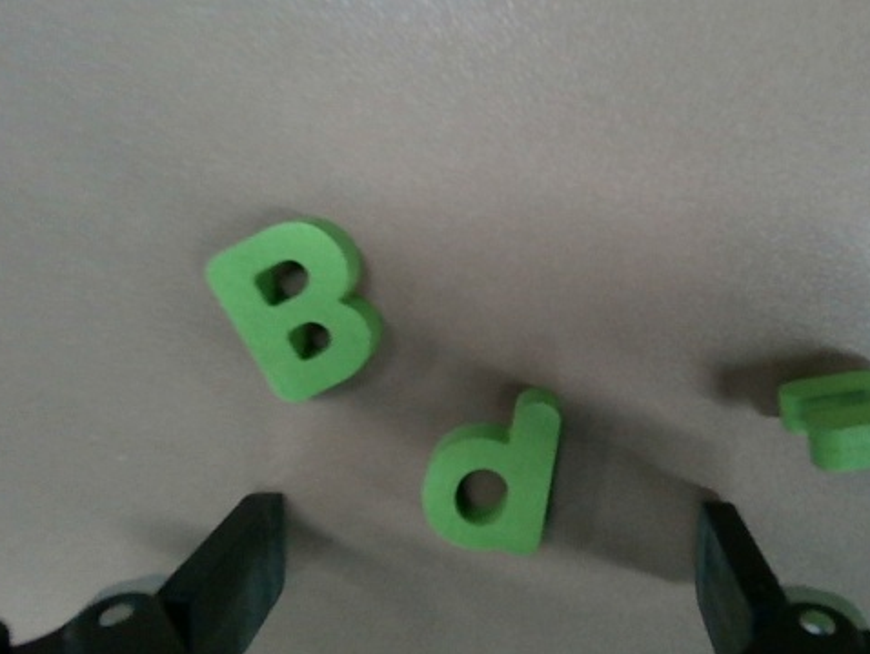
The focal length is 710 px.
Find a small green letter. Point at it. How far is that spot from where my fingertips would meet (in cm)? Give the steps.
Where the fingertips would meet: pixel (491, 535), depth ≈ 16.4 cm
Small green letter: pixel (519, 452), depth ≈ 13.6 cm
Forward = object depth - fingertip depth = 13.6 - 16.4 = -2.8 cm
Right of the fingertips ≈ 0.7 cm
Down from the fingertips ≈ -2.7 cm
Total distance = sqrt(forward^2 + right^2 + down^2) = sqrt((-2.8)^2 + 0.7^2 + (-2.7)^2) = 4.0 cm
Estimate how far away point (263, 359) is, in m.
0.131
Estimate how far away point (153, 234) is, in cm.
13.4
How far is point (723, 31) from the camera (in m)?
0.128
